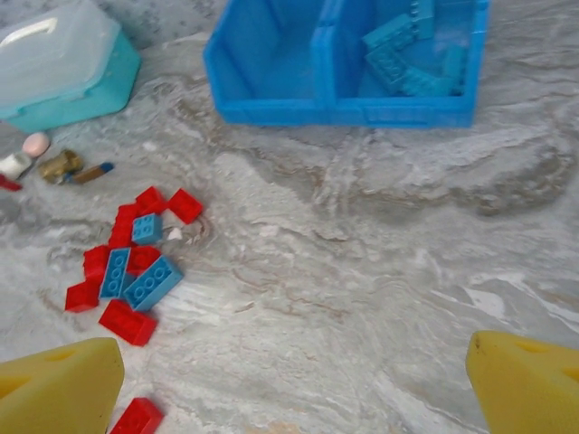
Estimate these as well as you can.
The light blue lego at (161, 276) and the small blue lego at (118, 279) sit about 6.9 centimeters from each other.
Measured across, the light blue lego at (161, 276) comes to 3.7 centimeters.
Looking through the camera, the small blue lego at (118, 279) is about 43.8 centimeters away.
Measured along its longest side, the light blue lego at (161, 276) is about 6.9 centimeters.
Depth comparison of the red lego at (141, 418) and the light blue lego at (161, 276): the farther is the light blue lego.
